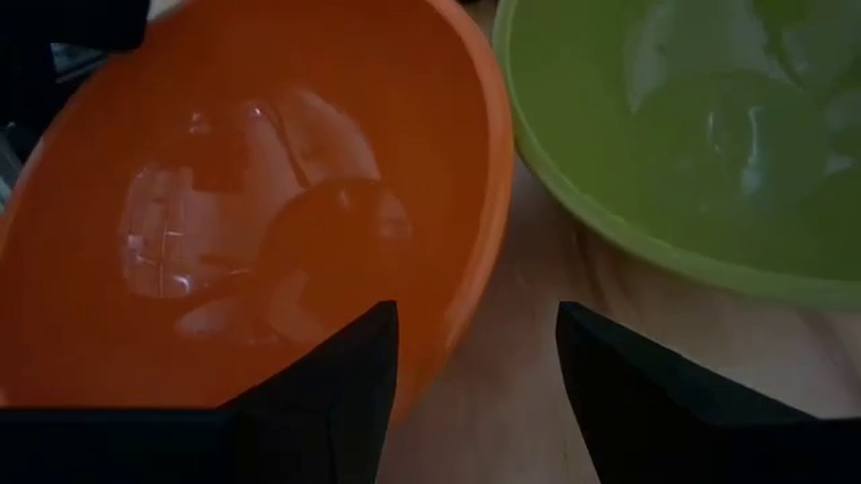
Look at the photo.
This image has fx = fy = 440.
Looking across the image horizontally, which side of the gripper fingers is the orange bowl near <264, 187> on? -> left
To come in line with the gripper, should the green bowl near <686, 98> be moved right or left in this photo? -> left
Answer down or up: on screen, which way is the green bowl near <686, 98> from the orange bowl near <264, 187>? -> up
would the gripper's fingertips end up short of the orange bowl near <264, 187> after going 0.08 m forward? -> Yes
